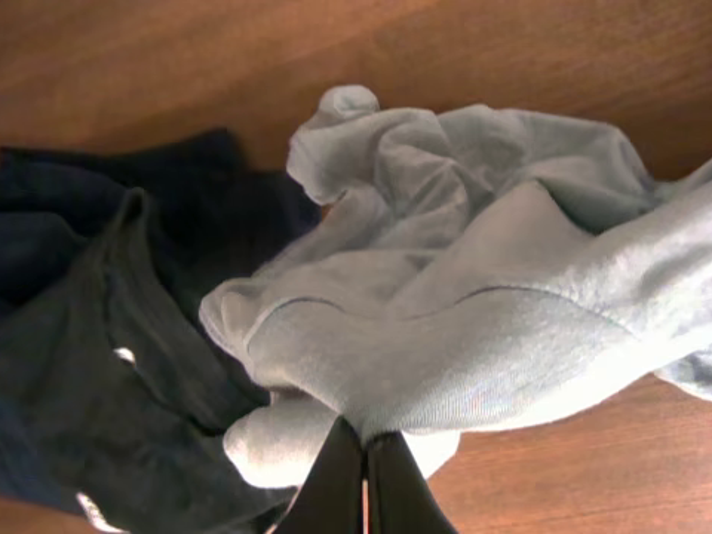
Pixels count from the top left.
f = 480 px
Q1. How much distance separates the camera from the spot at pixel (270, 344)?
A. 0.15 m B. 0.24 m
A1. A. 0.15 m

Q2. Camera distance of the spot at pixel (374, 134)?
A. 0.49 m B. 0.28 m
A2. B. 0.28 m

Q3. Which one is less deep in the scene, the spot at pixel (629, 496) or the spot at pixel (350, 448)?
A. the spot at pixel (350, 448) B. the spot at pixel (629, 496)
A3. A. the spot at pixel (350, 448)

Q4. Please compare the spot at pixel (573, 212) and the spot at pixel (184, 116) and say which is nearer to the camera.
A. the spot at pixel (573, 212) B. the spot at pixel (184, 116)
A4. A. the spot at pixel (573, 212)

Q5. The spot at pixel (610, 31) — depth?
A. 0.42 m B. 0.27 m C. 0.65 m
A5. B. 0.27 m

